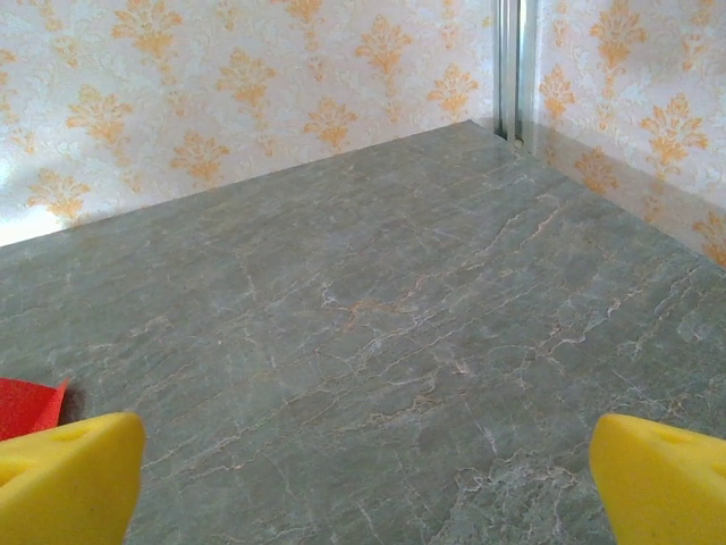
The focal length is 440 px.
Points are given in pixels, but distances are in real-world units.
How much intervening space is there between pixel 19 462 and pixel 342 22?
1.481ft

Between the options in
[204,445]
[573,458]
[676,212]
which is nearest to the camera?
[573,458]

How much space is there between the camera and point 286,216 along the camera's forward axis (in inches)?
15.69

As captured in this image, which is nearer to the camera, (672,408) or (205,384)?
(672,408)

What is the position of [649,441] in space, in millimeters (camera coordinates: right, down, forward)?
(49, 30, 76)

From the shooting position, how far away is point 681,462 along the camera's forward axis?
69 millimetres

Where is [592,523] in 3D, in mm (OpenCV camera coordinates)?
(83, 94, 162)

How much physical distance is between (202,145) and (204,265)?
0.165m

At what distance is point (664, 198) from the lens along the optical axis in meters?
0.359

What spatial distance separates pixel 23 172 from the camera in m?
0.424

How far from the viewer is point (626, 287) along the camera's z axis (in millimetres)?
256

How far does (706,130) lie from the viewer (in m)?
0.308

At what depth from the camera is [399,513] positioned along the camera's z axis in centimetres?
17.6

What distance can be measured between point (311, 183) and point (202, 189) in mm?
125

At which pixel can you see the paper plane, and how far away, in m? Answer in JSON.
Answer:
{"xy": [28, 405], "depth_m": 0.245}

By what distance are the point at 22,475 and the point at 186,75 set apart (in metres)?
0.430

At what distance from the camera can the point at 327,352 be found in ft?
0.834

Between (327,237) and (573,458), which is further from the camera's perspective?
(327,237)
